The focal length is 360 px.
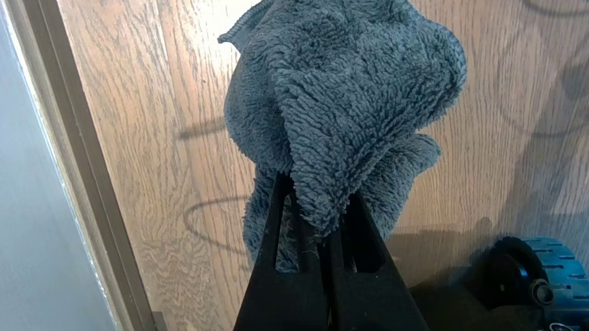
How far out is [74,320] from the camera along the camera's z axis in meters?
0.428

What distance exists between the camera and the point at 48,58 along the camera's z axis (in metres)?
0.394

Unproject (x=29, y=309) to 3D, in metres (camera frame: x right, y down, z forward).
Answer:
(-0.287, 0.156, 0.364)

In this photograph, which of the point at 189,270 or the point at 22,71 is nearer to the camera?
the point at 22,71

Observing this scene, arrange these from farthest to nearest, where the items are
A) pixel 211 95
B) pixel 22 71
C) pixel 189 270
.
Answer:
pixel 189 270 → pixel 211 95 → pixel 22 71

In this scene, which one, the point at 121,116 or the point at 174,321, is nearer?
the point at 121,116

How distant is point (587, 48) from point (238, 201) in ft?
1.591

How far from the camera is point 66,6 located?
41.7cm

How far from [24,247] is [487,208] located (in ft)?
1.957

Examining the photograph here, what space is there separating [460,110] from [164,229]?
0.454m

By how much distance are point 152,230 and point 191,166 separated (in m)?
0.127

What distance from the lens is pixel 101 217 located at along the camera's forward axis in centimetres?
46.8

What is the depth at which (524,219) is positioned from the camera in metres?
0.535

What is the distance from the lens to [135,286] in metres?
0.548

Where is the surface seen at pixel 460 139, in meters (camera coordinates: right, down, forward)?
(0.226, -0.035, 0.491)

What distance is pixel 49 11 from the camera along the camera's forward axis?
40.3 cm

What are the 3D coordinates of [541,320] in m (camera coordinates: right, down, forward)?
(0.269, 0.170, 0.386)

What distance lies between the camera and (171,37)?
0.435 meters

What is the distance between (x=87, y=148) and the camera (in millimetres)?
451

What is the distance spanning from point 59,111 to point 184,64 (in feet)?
0.509

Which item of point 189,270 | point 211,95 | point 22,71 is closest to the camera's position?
point 22,71

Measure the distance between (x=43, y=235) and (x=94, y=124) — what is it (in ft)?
0.520

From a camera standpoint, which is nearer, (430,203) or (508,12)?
(508,12)
